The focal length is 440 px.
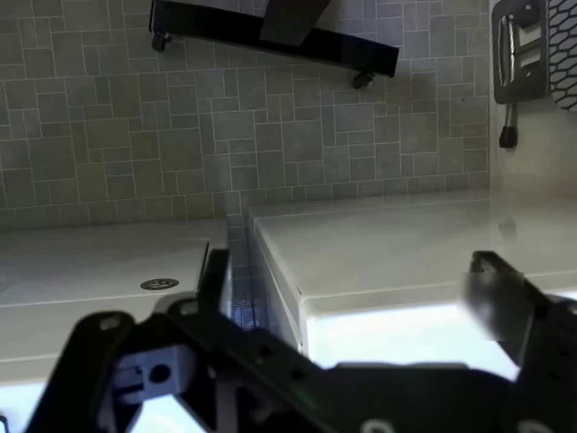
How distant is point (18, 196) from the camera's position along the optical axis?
0.847 meters

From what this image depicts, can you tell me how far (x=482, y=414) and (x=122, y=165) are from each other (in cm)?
87.7

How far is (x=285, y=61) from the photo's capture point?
34.97 inches

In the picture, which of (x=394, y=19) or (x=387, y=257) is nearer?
(x=387, y=257)

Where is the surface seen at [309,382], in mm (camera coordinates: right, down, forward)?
(4, 31, 83)

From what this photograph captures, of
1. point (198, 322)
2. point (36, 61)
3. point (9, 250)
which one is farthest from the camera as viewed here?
point (36, 61)

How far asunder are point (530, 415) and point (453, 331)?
324 millimetres

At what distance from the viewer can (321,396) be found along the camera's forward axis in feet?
0.254

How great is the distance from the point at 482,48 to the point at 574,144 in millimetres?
284

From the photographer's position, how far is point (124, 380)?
99 millimetres

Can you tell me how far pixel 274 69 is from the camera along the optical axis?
0.887 metres

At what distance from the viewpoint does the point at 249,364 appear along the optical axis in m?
0.087

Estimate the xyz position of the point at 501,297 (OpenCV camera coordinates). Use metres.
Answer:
(0.066, 0.025, 0.141)

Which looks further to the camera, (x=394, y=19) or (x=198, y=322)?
(x=394, y=19)

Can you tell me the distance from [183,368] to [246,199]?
0.800m

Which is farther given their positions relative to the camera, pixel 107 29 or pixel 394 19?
pixel 394 19

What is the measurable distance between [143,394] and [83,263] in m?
0.573

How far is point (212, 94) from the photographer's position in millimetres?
875

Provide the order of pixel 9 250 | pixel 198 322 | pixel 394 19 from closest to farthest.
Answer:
pixel 198 322, pixel 9 250, pixel 394 19

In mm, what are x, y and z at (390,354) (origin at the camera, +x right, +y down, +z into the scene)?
(84, 115, 372)

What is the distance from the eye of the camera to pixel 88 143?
853mm

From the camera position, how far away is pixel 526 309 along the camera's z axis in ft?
0.424
